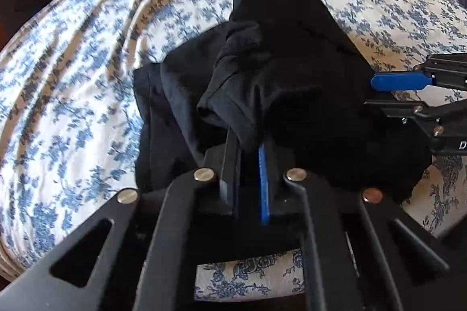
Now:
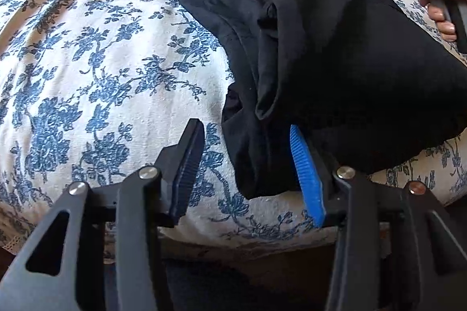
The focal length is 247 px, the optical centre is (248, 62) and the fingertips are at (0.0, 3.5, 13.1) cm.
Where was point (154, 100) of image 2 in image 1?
[95, 208]
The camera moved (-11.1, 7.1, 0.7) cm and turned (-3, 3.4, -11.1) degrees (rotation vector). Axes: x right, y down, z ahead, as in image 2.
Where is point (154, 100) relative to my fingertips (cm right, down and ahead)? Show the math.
In image 1: (95, 208)
Lens distortion: too large to triangulate
Depth ≈ 15.8 cm
Right of the camera ≈ -6.4 cm
Down from the camera ≈ 2.6 cm
Offset = (right, down, depth) - fingertips = (-6.4, 2.6, 15.8) - (0.0, 3.5, 13.1) = (-6.4, -0.9, 2.7) cm
Would the fingertips close on that exact spot? no
